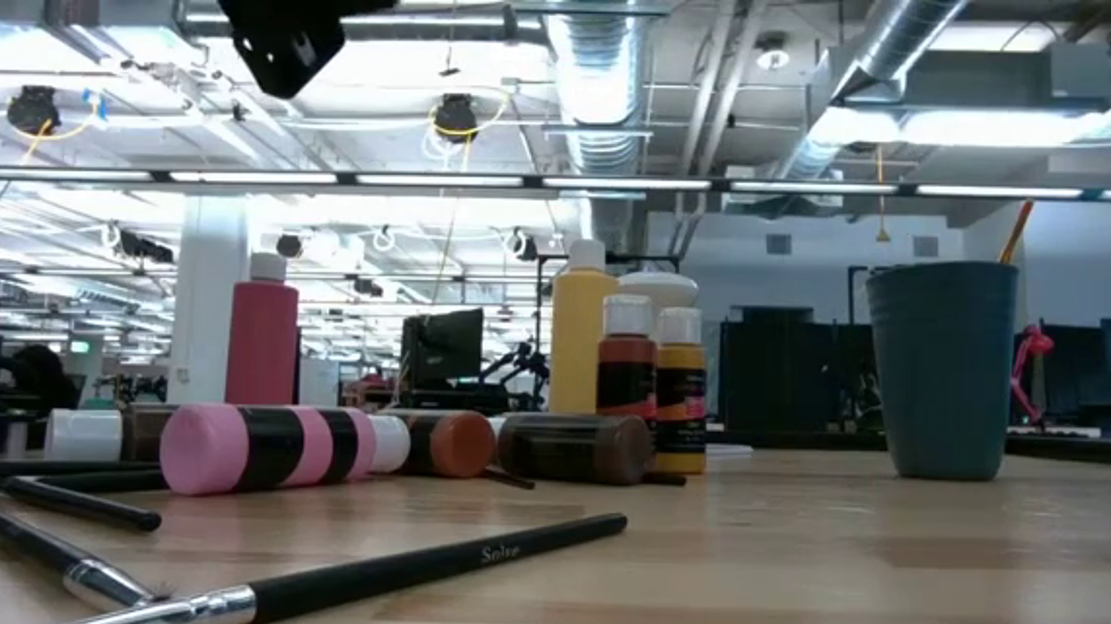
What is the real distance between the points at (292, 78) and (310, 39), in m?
0.02
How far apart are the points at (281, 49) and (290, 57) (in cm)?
0.6
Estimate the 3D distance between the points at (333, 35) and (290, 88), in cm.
4.2
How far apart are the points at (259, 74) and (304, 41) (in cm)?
3.0
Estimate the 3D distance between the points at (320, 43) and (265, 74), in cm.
3.8
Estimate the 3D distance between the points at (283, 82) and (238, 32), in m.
0.03
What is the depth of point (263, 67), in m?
0.32
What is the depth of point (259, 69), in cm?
31.8
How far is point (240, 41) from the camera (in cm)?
30.5
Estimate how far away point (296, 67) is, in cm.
33.8
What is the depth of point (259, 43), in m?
0.31
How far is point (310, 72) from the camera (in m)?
0.34
